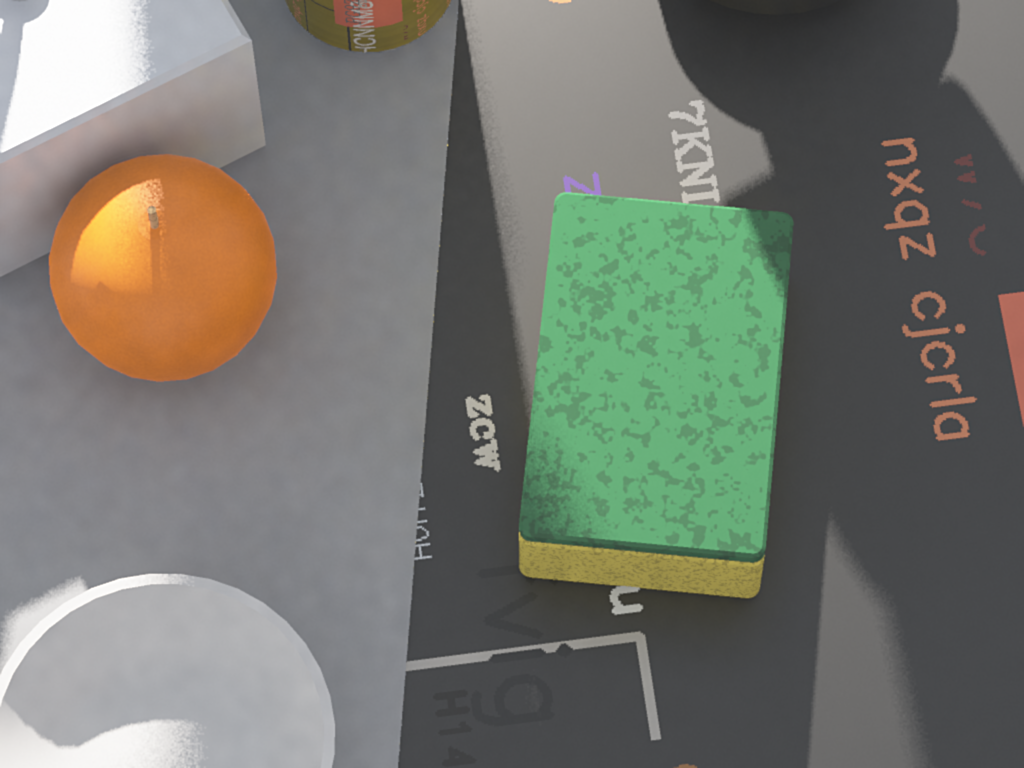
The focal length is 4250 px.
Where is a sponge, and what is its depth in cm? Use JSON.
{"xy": [656, 395], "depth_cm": 119.1}
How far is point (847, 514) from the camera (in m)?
1.216
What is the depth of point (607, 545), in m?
1.176
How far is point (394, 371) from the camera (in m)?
1.232
